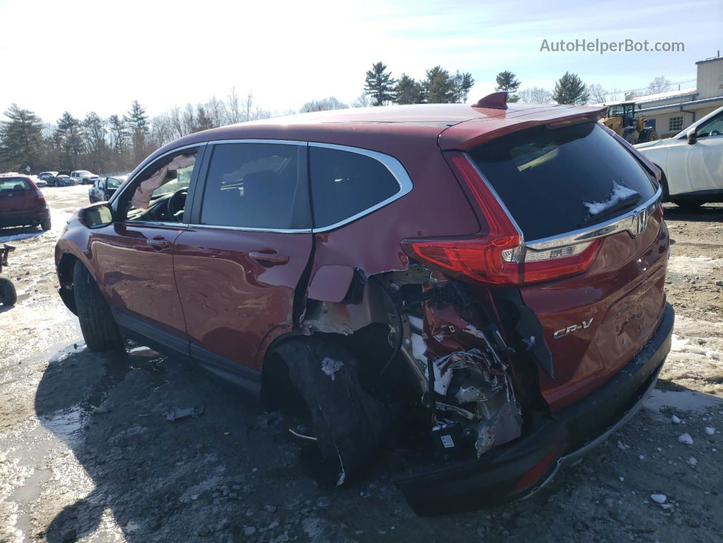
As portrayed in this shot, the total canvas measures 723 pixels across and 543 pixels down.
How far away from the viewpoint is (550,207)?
231cm

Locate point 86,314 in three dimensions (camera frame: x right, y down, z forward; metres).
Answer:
(-2.45, 0.38, 4.97)

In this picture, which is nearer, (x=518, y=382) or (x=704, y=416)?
(x=518, y=382)

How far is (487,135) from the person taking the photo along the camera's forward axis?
92.8 inches

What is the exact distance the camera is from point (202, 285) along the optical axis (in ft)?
11.3

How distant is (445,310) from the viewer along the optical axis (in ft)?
7.46

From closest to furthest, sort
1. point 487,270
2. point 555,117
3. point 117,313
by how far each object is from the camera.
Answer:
point 487,270
point 555,117
point 117,313

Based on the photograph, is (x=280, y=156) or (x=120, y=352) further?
(x=120, y=352)

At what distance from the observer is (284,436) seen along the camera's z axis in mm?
3521

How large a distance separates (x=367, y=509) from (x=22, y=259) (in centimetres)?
1086

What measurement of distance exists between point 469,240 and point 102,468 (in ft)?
8.79

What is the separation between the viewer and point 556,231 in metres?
2.24

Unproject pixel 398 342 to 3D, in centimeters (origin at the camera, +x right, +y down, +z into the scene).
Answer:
(17, 33, 259)

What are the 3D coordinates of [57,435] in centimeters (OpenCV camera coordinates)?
(-210, 113, 385)

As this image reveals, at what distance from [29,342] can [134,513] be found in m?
3.77

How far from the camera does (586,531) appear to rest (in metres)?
2.47

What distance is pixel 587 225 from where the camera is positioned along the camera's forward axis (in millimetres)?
2307

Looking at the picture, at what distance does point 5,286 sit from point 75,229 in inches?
125

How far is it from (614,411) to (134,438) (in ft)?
9.68

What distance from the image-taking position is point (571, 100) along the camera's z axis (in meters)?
60.2

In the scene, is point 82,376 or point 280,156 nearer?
point 280,156

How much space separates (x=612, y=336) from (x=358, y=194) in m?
1.31

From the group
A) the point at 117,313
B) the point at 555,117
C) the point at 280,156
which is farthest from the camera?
the point at 117,313
